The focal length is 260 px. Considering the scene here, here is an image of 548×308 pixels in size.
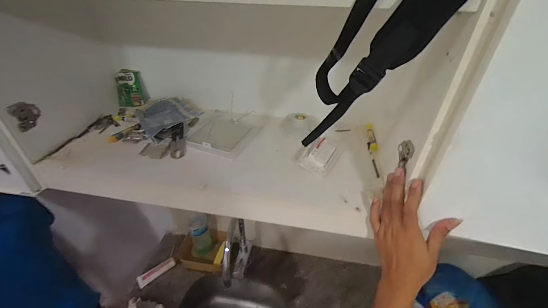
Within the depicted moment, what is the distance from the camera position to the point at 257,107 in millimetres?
711

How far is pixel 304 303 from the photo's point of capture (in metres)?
0.99

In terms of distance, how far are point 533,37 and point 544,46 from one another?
0.083ft

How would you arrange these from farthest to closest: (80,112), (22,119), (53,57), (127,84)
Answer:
(127,84) → (80,112) → (53,57) → (22,119)

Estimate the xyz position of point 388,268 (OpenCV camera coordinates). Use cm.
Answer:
(18.8, 18.9, 42.9)

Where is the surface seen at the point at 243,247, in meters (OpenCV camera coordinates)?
(-0.123, 0.374, 1.040)

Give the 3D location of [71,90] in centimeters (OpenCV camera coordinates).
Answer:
(-50.4, -15.8, 65.2)

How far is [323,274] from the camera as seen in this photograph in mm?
1075

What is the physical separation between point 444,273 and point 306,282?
493 mm

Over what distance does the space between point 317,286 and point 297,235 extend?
0.21 meters

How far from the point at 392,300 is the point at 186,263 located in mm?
920

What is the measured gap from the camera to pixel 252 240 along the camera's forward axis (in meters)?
1.10

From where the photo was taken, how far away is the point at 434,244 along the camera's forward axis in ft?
1.31

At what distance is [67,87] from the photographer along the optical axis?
0.64 metres

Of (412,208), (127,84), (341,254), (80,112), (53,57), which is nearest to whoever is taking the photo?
(412,208)

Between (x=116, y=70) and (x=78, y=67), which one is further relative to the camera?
(x=116, y=70)

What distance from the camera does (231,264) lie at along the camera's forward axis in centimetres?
103.5

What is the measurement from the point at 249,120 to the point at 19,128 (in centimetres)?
47.8

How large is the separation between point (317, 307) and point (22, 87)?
1073mm

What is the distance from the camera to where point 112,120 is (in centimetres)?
70.7

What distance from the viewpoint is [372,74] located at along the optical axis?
0.939ft

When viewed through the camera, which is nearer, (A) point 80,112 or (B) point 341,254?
(A) point 80,112

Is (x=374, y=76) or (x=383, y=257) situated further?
(x=383, y=257)
